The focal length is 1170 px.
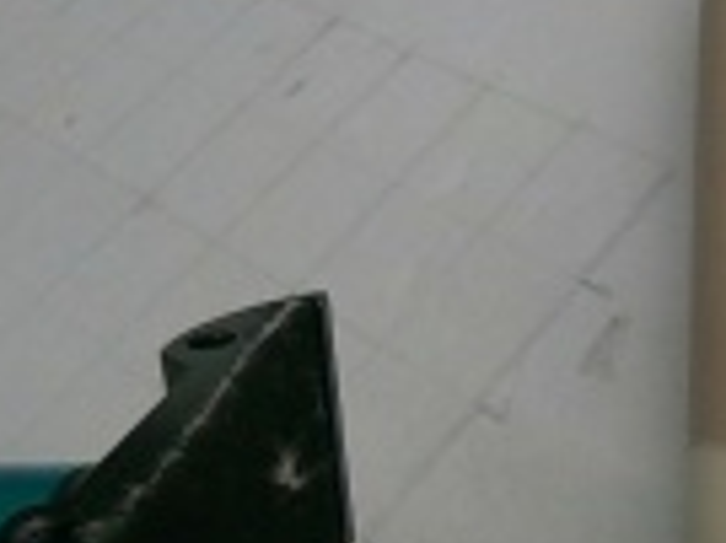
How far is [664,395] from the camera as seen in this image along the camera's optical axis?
0.153 meters

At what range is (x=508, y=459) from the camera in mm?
156

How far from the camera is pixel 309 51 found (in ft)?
0.730

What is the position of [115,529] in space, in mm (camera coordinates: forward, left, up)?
(69, 13, -14)

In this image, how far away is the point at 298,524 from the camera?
0.305ft

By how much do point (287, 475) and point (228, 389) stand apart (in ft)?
0.035

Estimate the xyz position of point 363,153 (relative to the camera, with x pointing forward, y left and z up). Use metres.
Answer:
(0.202, -0.001, 0.020)

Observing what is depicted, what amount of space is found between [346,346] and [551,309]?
0.031 metres

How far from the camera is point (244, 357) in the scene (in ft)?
0.289

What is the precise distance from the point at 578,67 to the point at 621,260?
0.139 ft

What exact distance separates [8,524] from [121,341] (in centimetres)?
12.5

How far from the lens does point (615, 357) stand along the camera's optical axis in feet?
0.522

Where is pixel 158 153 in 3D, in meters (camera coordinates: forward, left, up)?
(0.220, 0.034, 0.020)

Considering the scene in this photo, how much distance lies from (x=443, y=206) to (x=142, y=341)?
0.051 m

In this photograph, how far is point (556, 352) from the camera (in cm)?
16.4

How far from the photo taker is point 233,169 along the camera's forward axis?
21.0cm

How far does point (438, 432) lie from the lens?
163 mm
